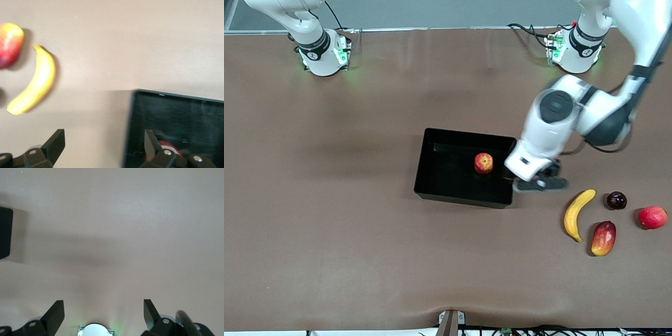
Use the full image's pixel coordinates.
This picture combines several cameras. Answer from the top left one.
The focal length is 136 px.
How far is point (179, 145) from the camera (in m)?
0.343
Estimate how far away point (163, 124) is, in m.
0.343
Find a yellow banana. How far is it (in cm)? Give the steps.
Pixel: (35, 86)
Edges: (22, 113), (48, 53)
Size in pixels = sqrt((48 - 22)^2 + (113 - 53)^2) = 65 px
Physical size ≈ 16.8 cm
Distance from the camera = focal length * physical size / size in pixels = 136 * 16.8 / 65 = 35.2 cm
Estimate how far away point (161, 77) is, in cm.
33.9
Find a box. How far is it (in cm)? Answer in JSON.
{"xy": [175, 99], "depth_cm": 33.7}
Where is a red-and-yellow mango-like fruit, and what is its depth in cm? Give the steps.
Pixel: (8, 43)
Edges: (12, 23), (12, 64)
Size in pixels = 64 - 23 = 41 px
Physical size ≈ 9.8 cm
Distance from the camera = focal length * physical size / size in pixels = 136 * 9.8 / 41 = 32.5 cm
